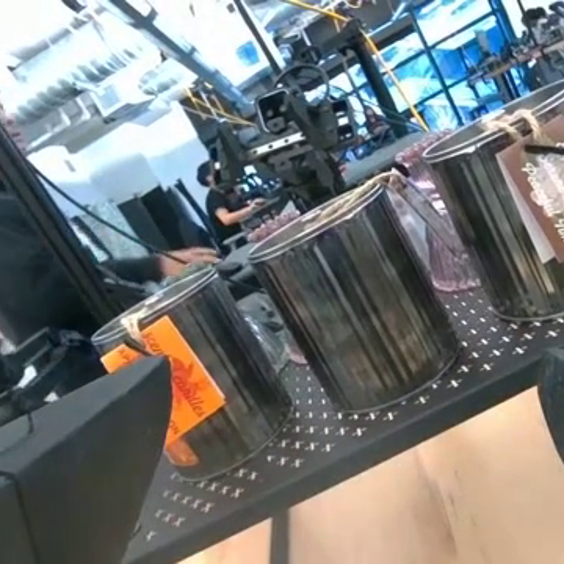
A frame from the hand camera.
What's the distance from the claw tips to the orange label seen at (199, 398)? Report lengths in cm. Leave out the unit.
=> 14.6
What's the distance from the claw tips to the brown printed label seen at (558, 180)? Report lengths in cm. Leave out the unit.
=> 14.0
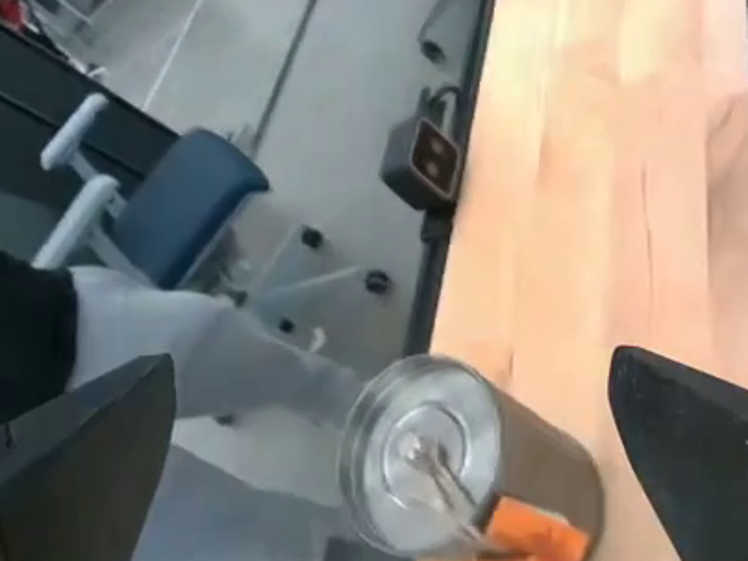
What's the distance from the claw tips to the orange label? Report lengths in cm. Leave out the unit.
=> 14.7
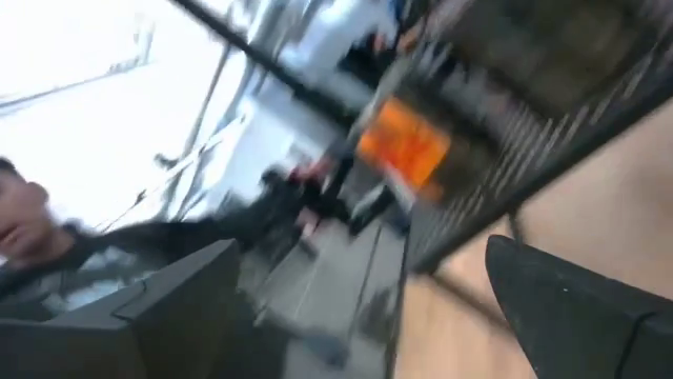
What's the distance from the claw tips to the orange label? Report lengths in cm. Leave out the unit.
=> 13.6
